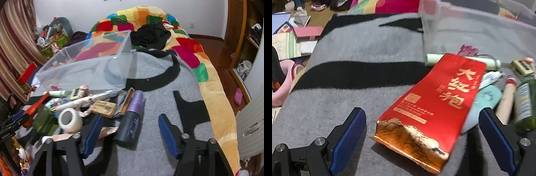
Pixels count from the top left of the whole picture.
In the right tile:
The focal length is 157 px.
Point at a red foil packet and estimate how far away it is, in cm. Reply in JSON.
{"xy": [437, 104], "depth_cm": 12.0}
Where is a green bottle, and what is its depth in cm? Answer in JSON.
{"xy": [533, 104], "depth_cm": 11.8}
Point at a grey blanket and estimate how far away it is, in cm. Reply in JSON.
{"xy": [361, 65], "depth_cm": 16.7}
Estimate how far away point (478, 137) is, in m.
0.127
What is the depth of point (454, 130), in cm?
10.1
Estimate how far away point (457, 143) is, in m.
0.120
